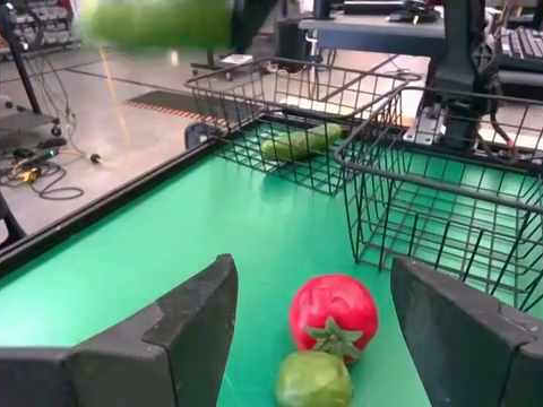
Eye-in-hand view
Which of the two, the point at column 466, row 150 or the point at column 243, row 228, is further from the camera? -> point at column 466, row 150
Which is the closer of the two, the point at column 270, row 388 or the point at column 131, row 300? -> point at column 270, row 388
The point at column 270, row 388 and the point at column 179, row 123: distance? Measure in m. Number only. -> 3.235
Can you tell if the point at column 179, row 123 is more than 7 meters away from the camera? Return a boolean. -> False
Camera distance of the point at column 467, row 204? Measure in m. Number only. -> 0.472
Tell me the distance between the point at column 467, row 204 and the point at column 243, row 228. Measure in m. Number only. -> 0.294
